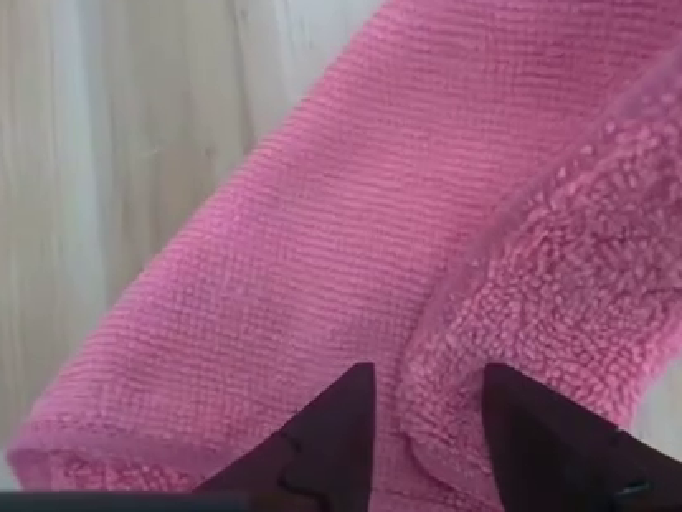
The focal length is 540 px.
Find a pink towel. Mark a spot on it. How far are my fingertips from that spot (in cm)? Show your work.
Where the fingertips would meet: at (430, 382), depth ~ 10.9 cm
Pink towel: at (425, 347), depth ~ 10.6 cm
Ahead = object depth - fingertip depth = 10.6 - 10.9 = -0.3 cm
Right of the fingertips ~ -0.1 cm
Down from the fingertips ~ -0.7 cm
Distance = sqrt(ahead**2 + right**2 + down**2) = sqrt((-0.3)**2 + (-0.1)**2 + (-0.7)**2) = 0.8 cm
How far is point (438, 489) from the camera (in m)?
0.109
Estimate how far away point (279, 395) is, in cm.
10.9
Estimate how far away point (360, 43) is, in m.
0.119
